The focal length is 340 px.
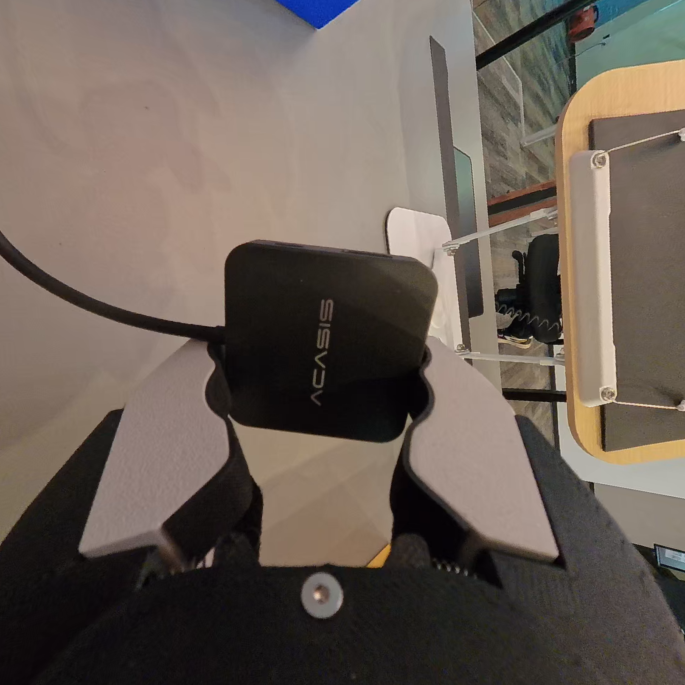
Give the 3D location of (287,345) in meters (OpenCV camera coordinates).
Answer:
(-0.017, 0.001, 0.103)

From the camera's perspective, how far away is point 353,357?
10.5cm

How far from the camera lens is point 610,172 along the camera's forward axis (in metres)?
0.31

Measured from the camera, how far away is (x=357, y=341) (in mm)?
103

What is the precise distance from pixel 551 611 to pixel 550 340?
1901 mm

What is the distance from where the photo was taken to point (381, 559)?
1.098 ft

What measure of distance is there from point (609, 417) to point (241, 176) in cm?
37.2

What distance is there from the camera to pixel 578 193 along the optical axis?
11.96 inches

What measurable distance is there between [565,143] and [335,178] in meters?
0.20

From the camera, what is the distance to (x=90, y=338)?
6.47 inches

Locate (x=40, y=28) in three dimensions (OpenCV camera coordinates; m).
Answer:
(-0.143, -0.147, 0.160)

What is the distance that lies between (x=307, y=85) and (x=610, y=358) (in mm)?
343

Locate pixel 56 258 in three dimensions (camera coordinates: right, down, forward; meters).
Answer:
(-0.138, -0.040, 0.157)

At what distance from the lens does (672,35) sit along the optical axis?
176.03 inches

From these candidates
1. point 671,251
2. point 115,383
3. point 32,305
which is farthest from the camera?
point 671,251

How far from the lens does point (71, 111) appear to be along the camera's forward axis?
16.6 cm

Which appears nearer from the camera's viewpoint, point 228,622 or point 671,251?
point 228,622

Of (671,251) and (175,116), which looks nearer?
(175,116)

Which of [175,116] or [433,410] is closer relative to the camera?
[433,410]

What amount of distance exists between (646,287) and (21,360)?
0.44m

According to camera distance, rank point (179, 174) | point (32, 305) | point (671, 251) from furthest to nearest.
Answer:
point (671, 251), point (179, 174), point (32, 305)

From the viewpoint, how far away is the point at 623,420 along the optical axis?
1.069 feet

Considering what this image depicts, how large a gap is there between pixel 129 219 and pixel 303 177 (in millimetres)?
152
